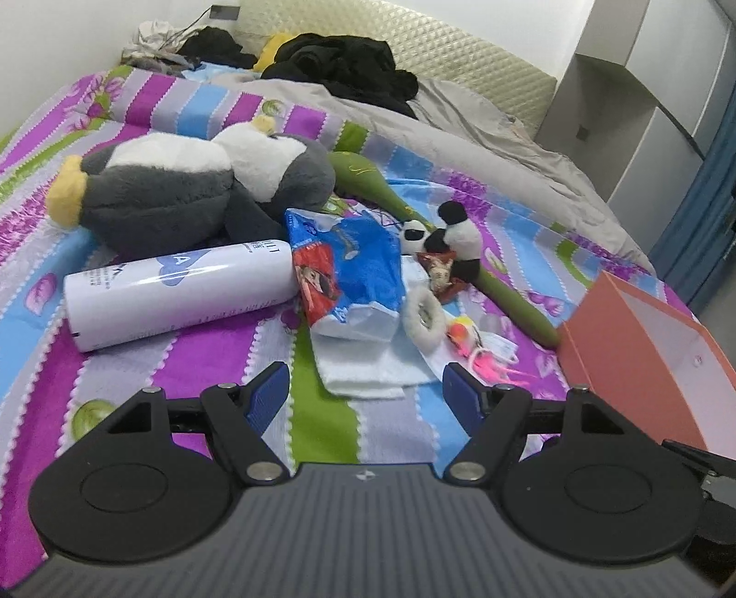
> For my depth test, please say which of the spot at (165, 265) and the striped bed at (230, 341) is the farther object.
The striped bed at (230, 341)
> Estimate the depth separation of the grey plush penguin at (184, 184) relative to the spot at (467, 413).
Approx. 15 centimeters
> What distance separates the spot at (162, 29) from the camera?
Approx. 105 centimeters
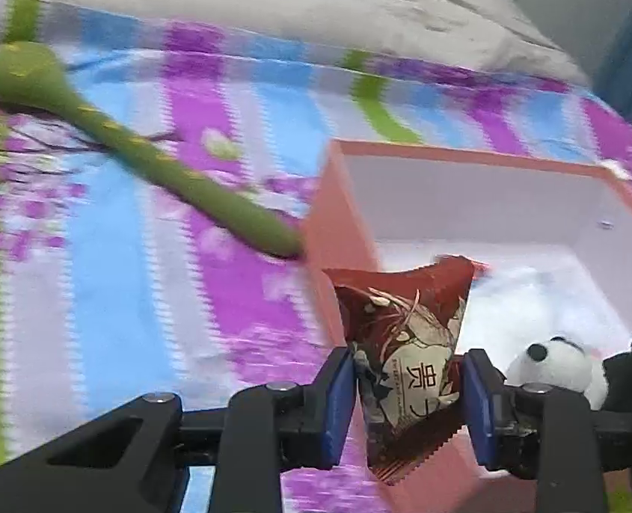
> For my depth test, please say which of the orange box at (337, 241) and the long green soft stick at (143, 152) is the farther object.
The long green soft stick
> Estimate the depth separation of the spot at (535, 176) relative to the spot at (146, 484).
Approx. 48 centimeters
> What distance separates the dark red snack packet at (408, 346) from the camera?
Approx. 14 centimeters
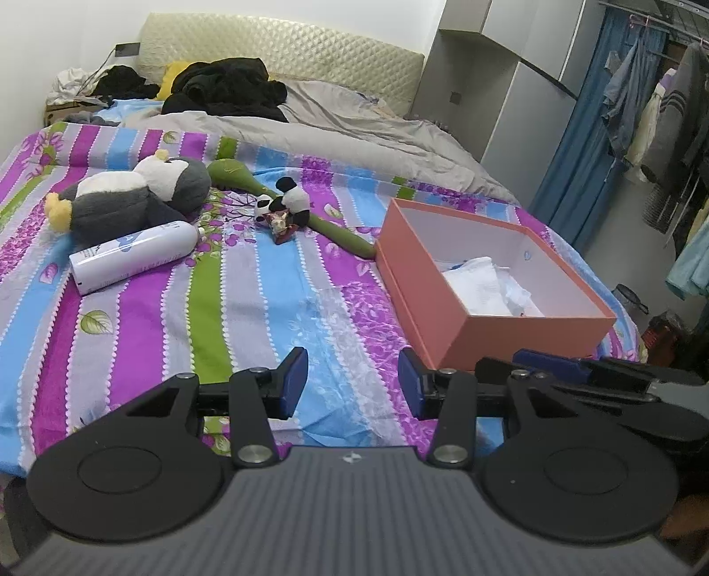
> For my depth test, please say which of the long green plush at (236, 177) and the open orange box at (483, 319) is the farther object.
The long green plush
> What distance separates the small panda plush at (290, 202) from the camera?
Approx. 61 centimeters
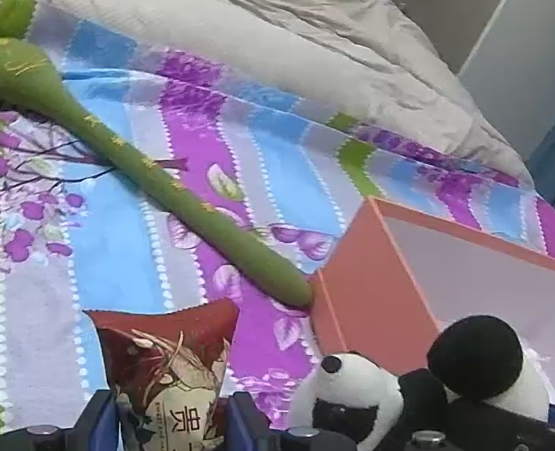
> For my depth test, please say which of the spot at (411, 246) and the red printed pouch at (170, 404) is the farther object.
The spot at (411, 246)
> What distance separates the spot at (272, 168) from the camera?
Approx. 69 centimeters
